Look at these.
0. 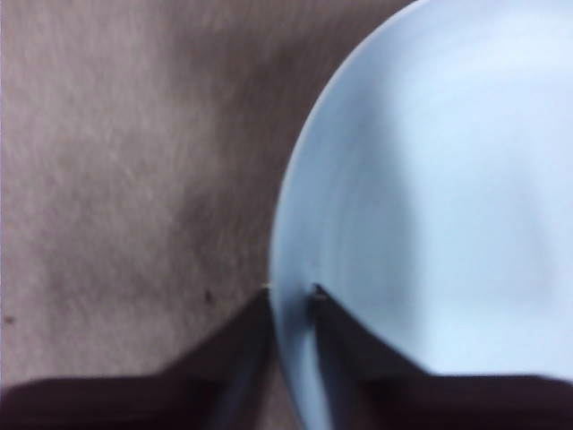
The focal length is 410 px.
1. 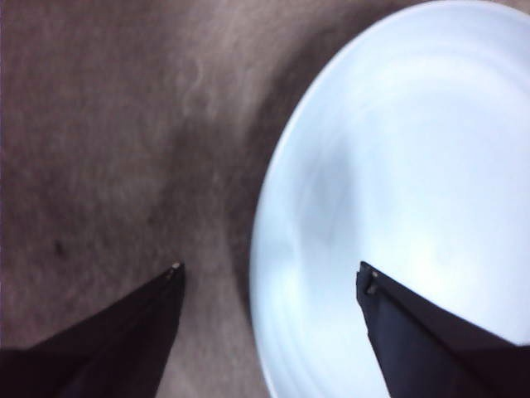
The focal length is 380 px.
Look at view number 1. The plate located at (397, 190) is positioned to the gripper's right.
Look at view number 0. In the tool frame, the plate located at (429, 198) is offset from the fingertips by 5.0 centimeters to the right, 2.5 centimeters up and 2.7 centimeters forward.
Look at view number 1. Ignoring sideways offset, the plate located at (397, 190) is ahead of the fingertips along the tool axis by 3.8 centimeters.
